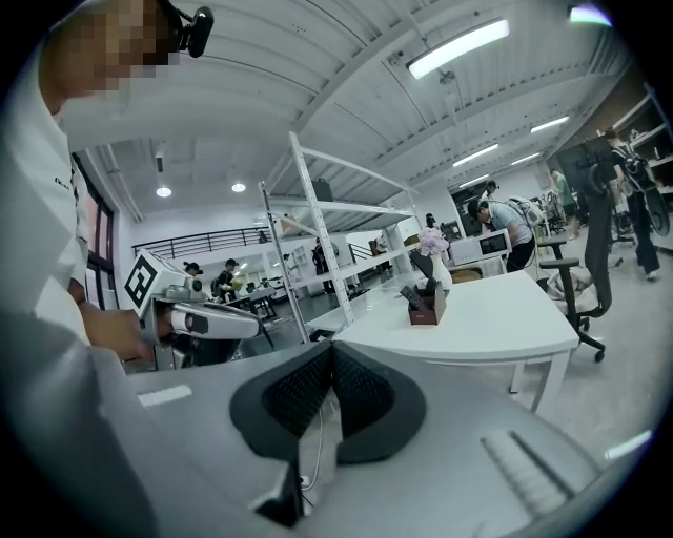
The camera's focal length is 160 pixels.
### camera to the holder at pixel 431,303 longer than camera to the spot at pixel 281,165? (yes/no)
no

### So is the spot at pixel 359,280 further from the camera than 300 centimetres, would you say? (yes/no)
yes

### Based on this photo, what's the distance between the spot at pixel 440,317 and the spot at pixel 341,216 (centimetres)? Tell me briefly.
Around 104.1 centimetres, point to point.

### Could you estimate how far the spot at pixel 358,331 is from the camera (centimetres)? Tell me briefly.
66.5 centimetres, roughly.

